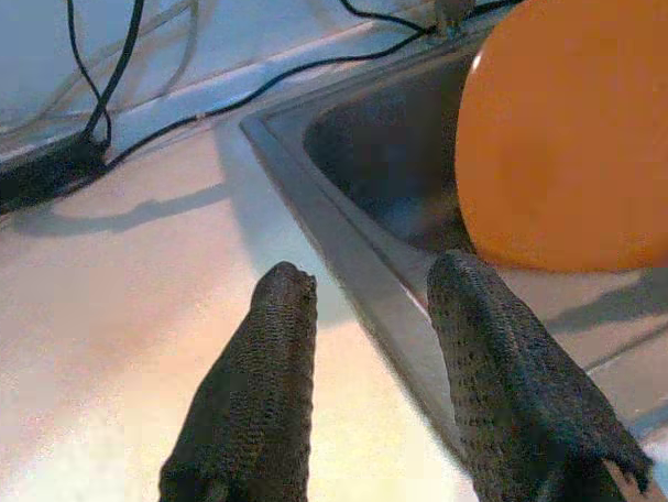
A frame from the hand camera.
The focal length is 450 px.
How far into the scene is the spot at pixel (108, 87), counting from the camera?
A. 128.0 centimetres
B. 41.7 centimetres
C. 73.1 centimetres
B
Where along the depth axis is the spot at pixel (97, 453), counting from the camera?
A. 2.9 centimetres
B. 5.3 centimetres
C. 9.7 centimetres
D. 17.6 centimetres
D
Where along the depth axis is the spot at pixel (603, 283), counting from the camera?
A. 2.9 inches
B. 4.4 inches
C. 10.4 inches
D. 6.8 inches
D
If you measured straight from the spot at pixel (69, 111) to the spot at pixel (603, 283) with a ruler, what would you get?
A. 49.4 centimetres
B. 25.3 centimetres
A
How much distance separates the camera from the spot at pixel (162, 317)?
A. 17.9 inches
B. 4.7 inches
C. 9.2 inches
C
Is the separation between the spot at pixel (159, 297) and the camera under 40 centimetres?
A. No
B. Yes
B
